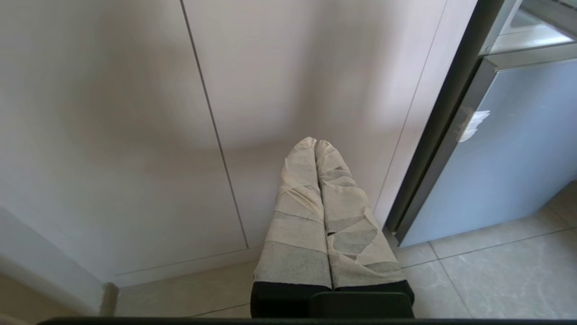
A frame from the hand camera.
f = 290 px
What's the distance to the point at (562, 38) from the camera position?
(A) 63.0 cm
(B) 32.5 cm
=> A
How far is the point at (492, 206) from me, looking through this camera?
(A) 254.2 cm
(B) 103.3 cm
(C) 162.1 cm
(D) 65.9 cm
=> B
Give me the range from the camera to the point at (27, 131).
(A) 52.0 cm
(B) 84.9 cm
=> A
